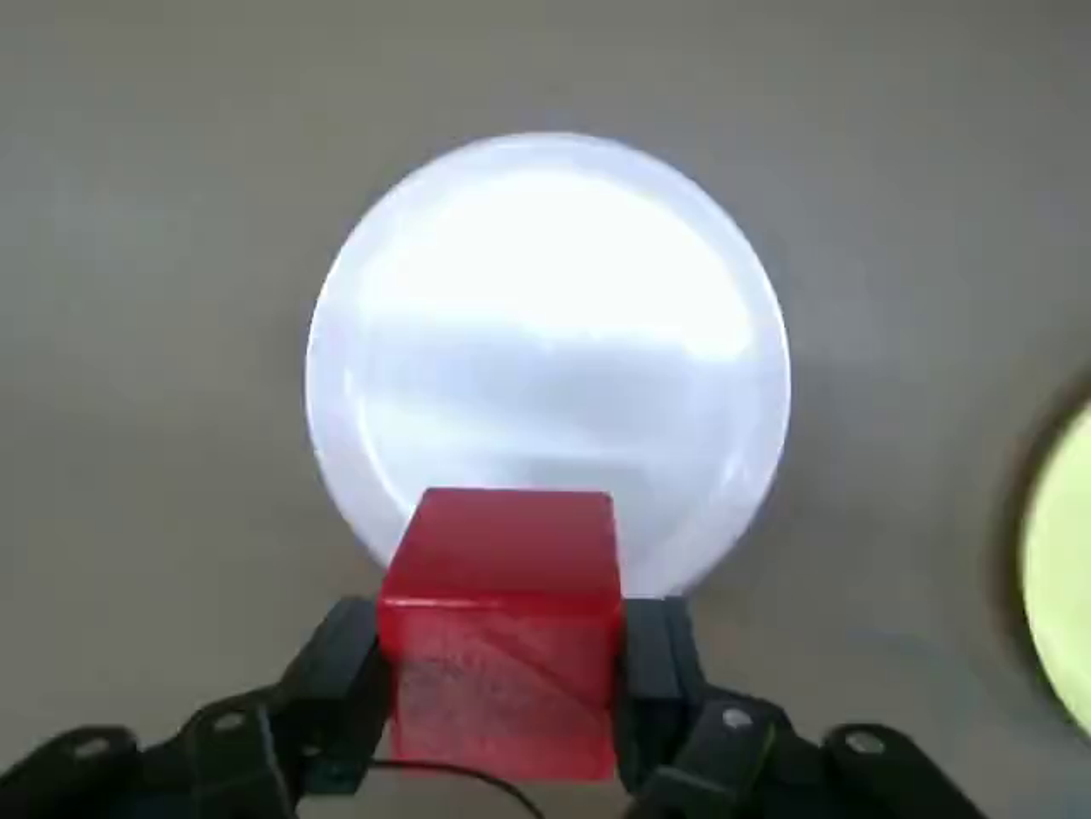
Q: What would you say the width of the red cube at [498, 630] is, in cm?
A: 4.4 cm.
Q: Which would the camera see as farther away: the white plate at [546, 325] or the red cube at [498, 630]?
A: The white plate.
